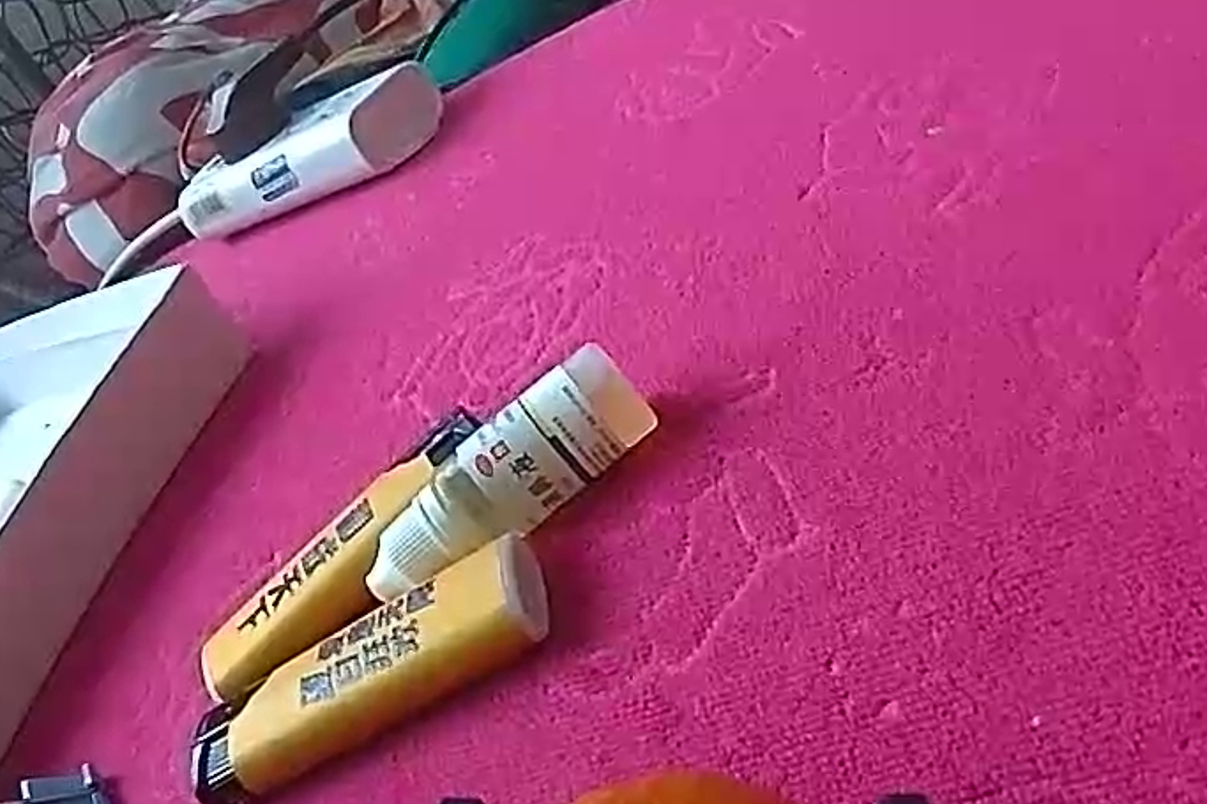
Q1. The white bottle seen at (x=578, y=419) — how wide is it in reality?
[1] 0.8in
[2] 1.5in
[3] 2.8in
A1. [1] 0.8in

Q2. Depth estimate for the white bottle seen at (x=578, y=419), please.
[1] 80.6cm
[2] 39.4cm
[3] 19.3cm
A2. [3] 19.3cm

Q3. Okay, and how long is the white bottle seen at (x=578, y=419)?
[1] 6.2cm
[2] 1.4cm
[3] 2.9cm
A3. [1] 6.2cm

